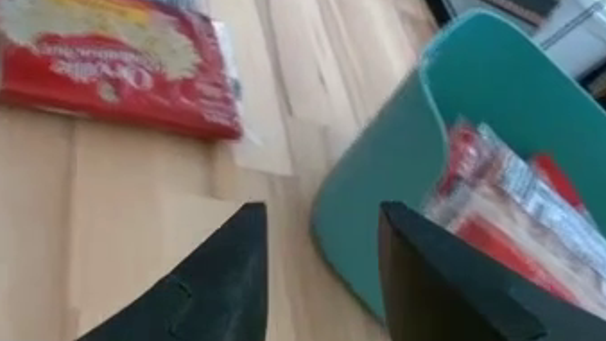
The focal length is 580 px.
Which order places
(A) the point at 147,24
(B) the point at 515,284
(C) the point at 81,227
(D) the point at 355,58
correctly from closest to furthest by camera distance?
(B) the point at 515,284
(C) the point at 81,227
(A) the point at 147,24
(D) the point at 355,58

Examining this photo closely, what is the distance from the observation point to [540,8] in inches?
153.01

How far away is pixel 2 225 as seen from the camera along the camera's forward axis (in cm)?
23.9

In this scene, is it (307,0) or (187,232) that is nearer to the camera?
(187,232)

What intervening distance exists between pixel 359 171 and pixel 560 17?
2471 mm

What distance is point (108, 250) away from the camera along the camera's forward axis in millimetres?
263

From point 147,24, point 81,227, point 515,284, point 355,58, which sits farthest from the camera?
point 355,58

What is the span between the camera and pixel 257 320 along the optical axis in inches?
3.37

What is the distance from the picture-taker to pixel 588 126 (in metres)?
0.38

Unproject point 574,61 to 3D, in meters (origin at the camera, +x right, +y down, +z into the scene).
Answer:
(1.126, -0.454, 2.430)

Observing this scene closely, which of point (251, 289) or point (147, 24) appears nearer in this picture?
point (251, 289)

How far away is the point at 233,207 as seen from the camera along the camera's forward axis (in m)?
0.32

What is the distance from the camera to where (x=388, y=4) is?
1.938ft

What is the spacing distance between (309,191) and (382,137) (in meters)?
0.09

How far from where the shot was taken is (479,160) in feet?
1.03

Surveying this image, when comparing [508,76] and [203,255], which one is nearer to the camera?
[203,255]

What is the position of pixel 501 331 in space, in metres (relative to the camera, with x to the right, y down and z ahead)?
(0.021, 0.017, 0.064)

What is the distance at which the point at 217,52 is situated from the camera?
0.36 meters

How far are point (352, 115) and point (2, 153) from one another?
9.88 inches

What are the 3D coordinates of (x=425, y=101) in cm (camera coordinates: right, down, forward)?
(5.4, -3.1, 25.6)

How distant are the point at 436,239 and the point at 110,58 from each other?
0.26 m

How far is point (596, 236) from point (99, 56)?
288mm
